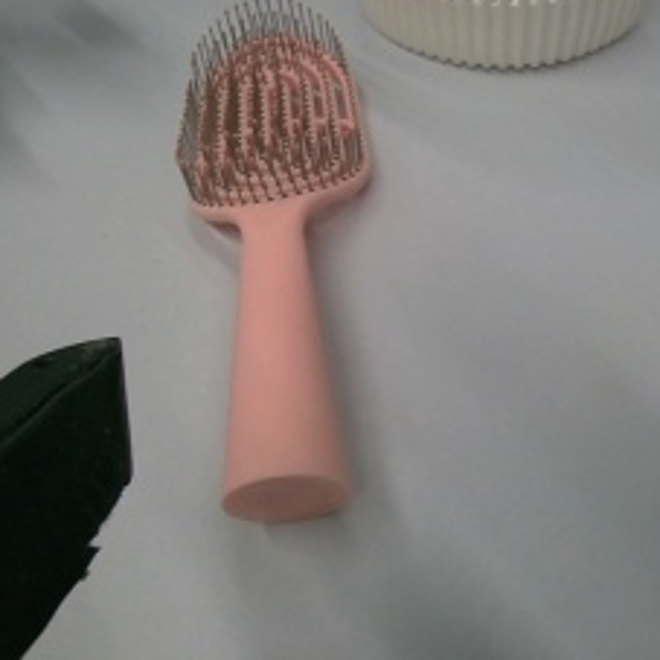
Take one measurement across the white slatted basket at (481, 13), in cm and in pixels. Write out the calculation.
Real span ~ 12.4 cm
Edge pixels: (367, 15), (638, 15)
Span in the image = 638 - 367 = 271 px
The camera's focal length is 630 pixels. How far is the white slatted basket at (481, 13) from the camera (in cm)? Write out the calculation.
Depth = focal length * real span / span in the image = 630 * 12.4 / 271 = 28.8 cm
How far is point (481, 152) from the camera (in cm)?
25.1
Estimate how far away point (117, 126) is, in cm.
29.5
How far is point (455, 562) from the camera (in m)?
0.151
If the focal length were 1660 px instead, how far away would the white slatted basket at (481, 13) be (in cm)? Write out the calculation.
Depth = focal length * real span / span in the image = 1660 * 12.4 / 271 = 76.0 cm
